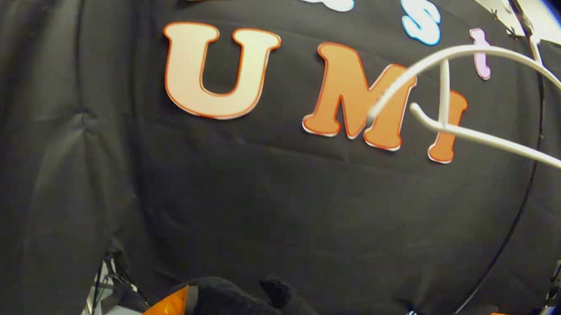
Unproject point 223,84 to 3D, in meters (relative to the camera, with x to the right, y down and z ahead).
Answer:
(-0.157, -0.247, 0.741)

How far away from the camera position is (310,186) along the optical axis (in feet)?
2.870

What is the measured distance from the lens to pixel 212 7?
668 millimetres

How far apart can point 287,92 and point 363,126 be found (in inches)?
10.82

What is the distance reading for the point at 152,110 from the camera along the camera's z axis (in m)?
0.745

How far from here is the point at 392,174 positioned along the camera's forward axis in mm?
888

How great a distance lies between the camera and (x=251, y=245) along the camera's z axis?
0.921m

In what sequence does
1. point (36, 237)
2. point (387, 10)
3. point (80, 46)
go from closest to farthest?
1. point (36, 237)
2. point (80, 46)
3. point (387, 10)

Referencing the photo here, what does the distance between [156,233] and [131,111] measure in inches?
20.27

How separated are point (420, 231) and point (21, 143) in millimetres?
1345

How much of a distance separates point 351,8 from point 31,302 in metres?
1.469

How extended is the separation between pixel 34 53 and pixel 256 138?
695mm

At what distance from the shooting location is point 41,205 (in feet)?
1.581

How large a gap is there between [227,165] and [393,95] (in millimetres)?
615

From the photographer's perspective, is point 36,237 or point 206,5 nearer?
point 36,237

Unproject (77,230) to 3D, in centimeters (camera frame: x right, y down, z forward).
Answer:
(-62.6, 26.9, 62.8)

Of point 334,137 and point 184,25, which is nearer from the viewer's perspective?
point 184,25

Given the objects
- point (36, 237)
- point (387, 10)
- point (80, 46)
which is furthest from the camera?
point (387, 10)

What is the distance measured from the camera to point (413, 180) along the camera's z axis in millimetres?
891

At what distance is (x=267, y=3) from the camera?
0.690 meters

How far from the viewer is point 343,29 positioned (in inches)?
29.25

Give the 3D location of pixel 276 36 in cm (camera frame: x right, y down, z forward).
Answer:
(1.3, -40.6, 71.7)

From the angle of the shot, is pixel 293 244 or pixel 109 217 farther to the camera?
pixel 293 244
